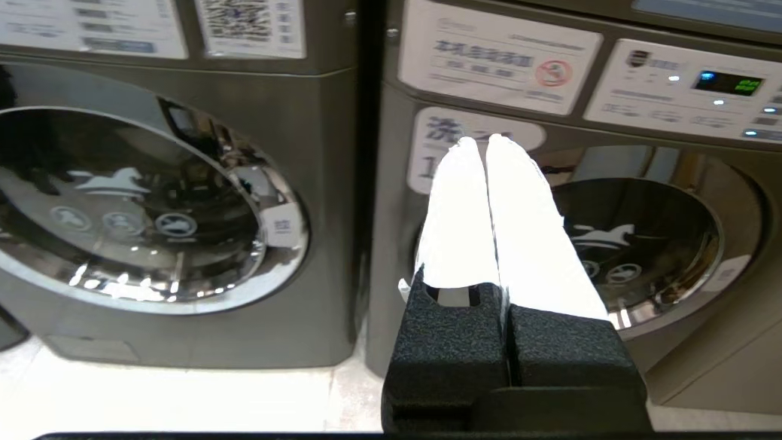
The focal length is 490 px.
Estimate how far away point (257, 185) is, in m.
0.68
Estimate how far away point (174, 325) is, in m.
0.94
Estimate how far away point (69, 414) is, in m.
1.03
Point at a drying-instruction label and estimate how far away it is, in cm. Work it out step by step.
Location: (479, 56)
Edges: (404, 39), (585, 77)
Span in pixels = sqrt((585 - 404)**2 + (77 - 39)**2) = 185 px
Actual span ~ 19.0 cm
Depth = focal length * actual span / span in pixels = 490 * 19.0 / 185 = 50.3 cm
